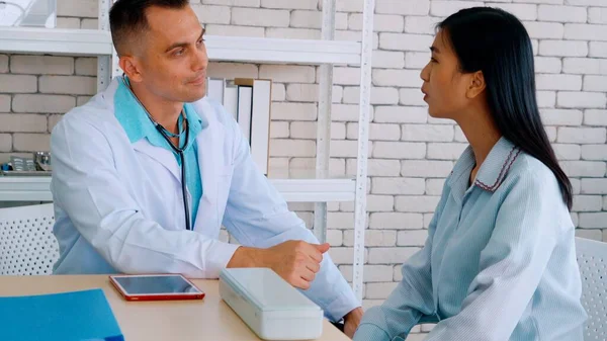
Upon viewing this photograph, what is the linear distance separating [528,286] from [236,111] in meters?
1.58

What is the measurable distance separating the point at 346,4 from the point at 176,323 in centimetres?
221

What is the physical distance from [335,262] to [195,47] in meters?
1.37

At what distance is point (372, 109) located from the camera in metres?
3.33

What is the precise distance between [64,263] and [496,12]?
115 cm

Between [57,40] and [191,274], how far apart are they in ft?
4.20

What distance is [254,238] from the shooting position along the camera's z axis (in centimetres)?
222

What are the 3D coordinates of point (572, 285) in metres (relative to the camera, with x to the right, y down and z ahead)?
(0.52, 0.22, 1.63)

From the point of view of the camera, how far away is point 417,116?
3.38 m

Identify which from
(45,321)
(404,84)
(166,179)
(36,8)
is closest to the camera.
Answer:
(45,321)

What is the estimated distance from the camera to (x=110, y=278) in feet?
4.94

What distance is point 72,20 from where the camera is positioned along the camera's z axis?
3.00 meters

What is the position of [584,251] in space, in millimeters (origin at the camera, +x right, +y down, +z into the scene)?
(613, 177, 1824)

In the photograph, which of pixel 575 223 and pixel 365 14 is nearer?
pixel 365 14

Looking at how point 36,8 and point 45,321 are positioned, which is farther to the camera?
point 36,8

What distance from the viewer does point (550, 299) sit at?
1.59m

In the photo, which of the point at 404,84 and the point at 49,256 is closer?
the point at 49,256

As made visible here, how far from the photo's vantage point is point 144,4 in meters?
2.24

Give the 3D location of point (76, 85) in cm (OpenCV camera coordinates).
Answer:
(-82, -31, 302)

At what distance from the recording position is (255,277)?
137 cm

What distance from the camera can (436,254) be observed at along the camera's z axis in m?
1.82

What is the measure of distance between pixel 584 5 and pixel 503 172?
2.10 metres

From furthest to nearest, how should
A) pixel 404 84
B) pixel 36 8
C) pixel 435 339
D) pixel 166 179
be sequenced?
1. pixel 404 84
2. pixel 36 8
3. pixel 166 179
4. pixel 435 339
